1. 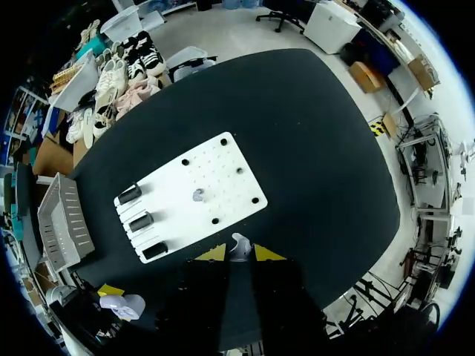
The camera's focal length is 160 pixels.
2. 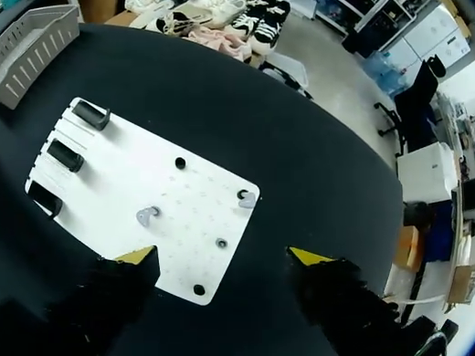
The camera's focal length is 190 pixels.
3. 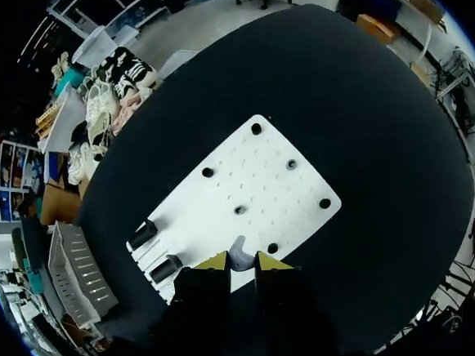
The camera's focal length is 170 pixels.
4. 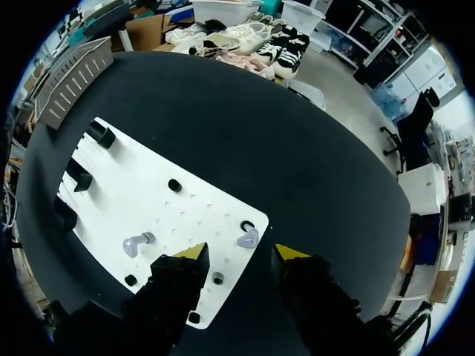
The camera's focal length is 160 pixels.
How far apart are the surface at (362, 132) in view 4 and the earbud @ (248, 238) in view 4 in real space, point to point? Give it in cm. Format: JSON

{"value_cm": 184.1}

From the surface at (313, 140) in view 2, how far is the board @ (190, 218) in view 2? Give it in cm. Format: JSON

{"value_cm": 21.8}

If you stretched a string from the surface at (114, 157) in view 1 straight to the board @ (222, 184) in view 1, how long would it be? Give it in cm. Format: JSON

{"value_cm": 27.6}

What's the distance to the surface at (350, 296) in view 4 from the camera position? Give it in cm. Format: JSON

{"value_cm": 15.6}

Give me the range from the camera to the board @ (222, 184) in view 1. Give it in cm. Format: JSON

{"value_cm": 28.0}

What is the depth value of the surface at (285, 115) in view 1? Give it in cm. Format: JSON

{"value_cm": 30.0}

